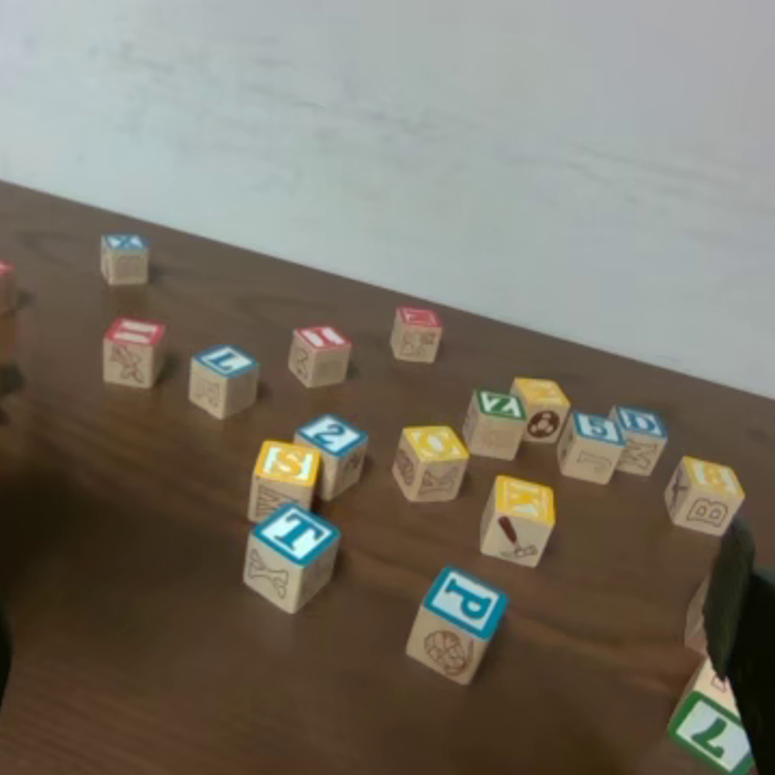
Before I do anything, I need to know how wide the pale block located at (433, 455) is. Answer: About 39 mm
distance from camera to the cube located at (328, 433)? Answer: About 373 mm
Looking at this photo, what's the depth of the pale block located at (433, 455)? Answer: About 376 mm
